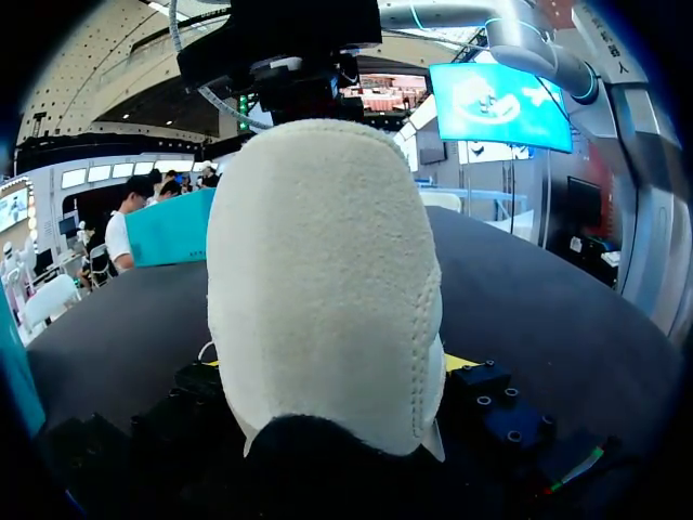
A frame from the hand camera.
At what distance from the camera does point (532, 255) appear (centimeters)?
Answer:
30.4
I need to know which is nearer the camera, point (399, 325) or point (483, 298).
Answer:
point (399, 325)
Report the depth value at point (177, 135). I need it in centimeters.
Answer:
490.2
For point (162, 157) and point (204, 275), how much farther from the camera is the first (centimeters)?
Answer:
440.4
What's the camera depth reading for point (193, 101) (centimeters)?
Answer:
430.4
